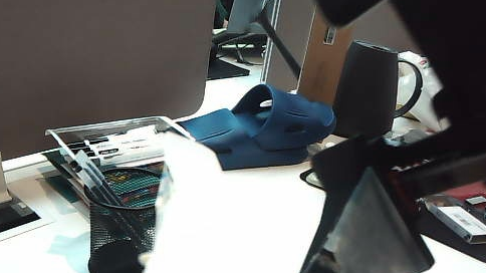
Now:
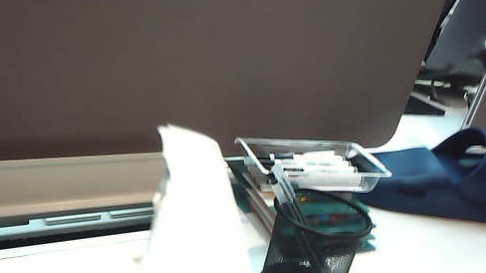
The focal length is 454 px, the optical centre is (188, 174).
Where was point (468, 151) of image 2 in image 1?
[261, 105]
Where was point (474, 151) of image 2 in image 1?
[266, 104]
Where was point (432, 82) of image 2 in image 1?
[236, 45]
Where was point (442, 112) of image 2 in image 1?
[247, 72]
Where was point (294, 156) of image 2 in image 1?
[109, 137]
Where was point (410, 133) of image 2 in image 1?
[217, 97]
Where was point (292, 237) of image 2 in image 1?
[110, 218]
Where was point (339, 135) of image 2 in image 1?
[153, 110]
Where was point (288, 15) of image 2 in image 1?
[74, 0]
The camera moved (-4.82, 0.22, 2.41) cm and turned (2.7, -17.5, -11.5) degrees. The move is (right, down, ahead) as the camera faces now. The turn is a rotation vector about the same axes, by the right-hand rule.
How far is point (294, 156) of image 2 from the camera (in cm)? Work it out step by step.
Same point in image 1: (109, 137)
Lens distortion: small
Corrected for the turn = (109, 137) rotated by (-2.7, 17.5, 11.5) degrees = (255, 158)
Parallax in x = 255 - 294 = -39 px
Pixels from centre = 255 - 188 = 67 px
Depth = (focal length × move right - pixels from centre × move ahead) / parallax = (454 × (-4.82) - 67 × 2.41) / (-39) = (-2188.28 - 161.47) / (-39) = -2349.75 / (-39) = 60.2 cm
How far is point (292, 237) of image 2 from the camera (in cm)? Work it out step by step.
Same point in image 1: (110, 218)
Lens distortion: small
Corrected for the turn = (110, 218) rotated by (-2.7, 17.5, 11.5) degrees = (239, 237)
Parallax in x = 239 - 292 = -53 px
Pixels from centre = 239 - 188 = 51 px
Depth = (focal length × move right - pixels from centre × move ahead) / parallax = (454 × (-4.82) - 51 × 2.41) / (-53) = (-2188.28 - 122.91) / (-53) = -2311.19 / (-53) = 43.6 cm
